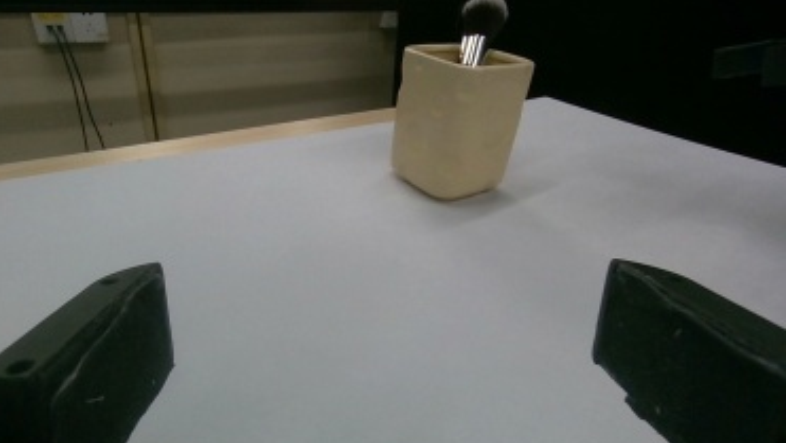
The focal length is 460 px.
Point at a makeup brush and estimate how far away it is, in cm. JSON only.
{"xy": [488, 18], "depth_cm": 37.4}
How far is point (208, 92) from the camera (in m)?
1.530
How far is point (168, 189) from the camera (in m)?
0.371
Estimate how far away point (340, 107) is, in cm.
187.4
